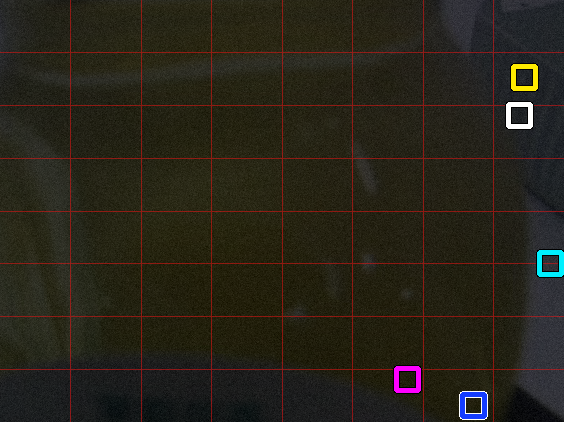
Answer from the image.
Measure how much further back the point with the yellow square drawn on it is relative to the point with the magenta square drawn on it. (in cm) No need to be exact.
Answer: Approximately 32 cm.
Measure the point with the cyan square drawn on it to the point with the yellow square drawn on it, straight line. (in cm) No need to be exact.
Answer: approx 11 cm
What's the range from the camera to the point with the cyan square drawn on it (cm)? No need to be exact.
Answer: Roughly 42 cm.
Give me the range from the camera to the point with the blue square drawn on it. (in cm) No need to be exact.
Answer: Roughly 9 cm from the viewpoint.
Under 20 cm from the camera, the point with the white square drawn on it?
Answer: nope
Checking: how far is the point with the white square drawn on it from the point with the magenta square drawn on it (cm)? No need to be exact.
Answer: The distance is about 37 cm.
